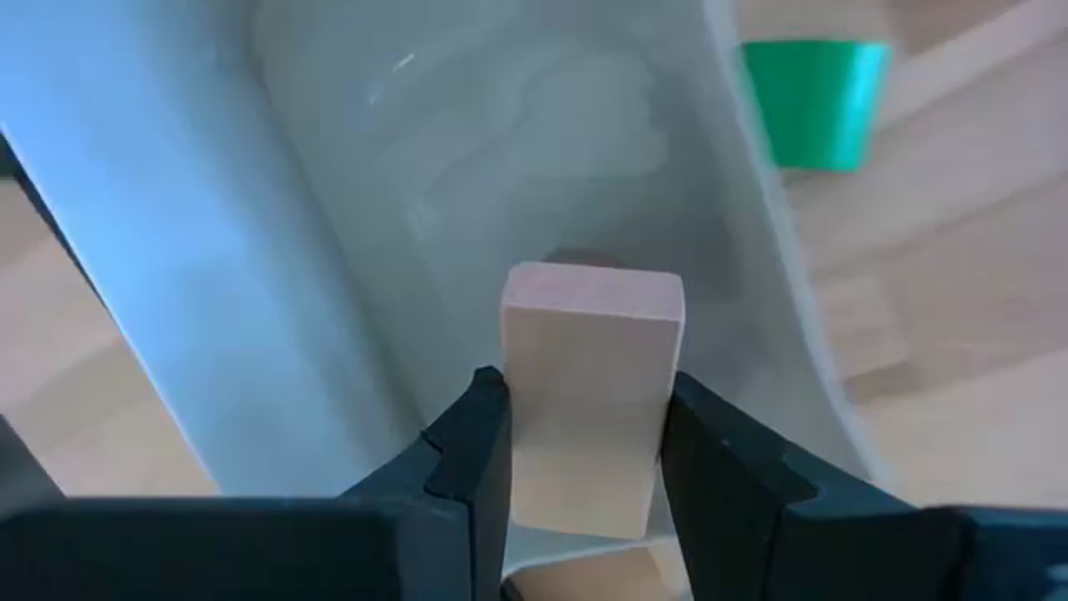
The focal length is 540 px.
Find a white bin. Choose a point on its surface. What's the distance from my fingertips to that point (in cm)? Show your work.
Where the fingertips would meet: pixel (589, 401), depth ~ 11.0 cm
White bin: pixel (306, 161), depth ~ 18.2 cm
Ahead = object depth - fingertip depth = 18.2 - 11.0 = 7.2 cm
Right of the fingertips ~ -8.9 cm
Down from the fingertips ~ -6.8 cm
Distance = sqrt(ahead**2 + right**2 + down**2) = sqrt(7.2**2 + (-8.9)**2 + (-6.8)**2) = 13.3 cm
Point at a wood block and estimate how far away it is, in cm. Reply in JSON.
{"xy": [591, 318], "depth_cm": 9.0}
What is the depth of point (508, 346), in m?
0.096
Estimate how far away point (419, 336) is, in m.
0.192
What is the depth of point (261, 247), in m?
0.159
